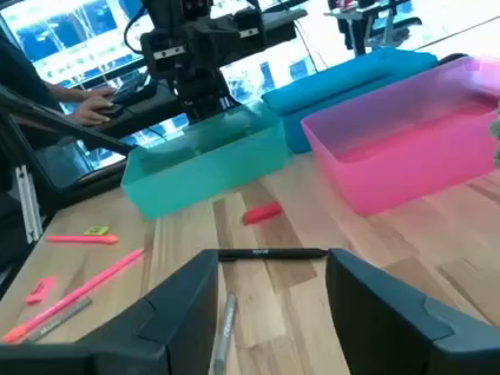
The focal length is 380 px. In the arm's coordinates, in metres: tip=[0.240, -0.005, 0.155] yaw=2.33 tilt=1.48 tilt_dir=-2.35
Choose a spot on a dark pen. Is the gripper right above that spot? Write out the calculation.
Dark pen: at (271, 256)
Going straight down, the gripper lands: below the image
Error right in the image ≈ -0.035 m
Error up in the image ≈ 0.242 m
Image right, in the arm's axes = (cos(yaw), sin(yaw)) = (cos(2.33), sin(2.33)) = (-0.688, 0.725)
Image up, in the arm's axes = (-sin(yaw), cos(yaw)) = (-0.725, -0.688)
Move = error right × image right + error up × image up = -0.035 × (-0.688, 0.725) + 0.242 × (-0.725, -0.688) = (-0.151, -0.192) m
Goal = tip + move = (0.240, -0.005) + (-0.151, -0.192) = (0.089, -0.197) m
Distance to move = √((-0.151)² + (-0.192)²) = 0.244 m
Lined up (within 0.02 m)? 0.244 ≥ 0.02, so no
